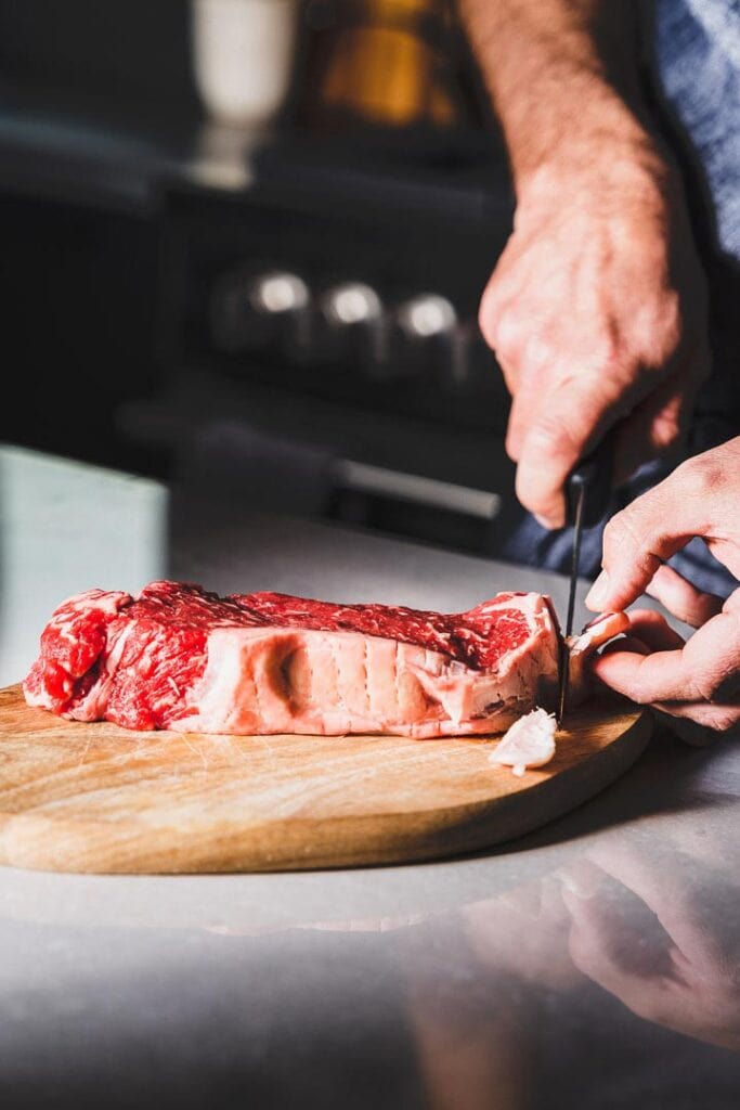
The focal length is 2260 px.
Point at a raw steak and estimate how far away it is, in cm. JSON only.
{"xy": [294, 661], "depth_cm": 104.2}
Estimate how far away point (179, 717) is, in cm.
103.6
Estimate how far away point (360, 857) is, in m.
0.963
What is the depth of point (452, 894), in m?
0.947
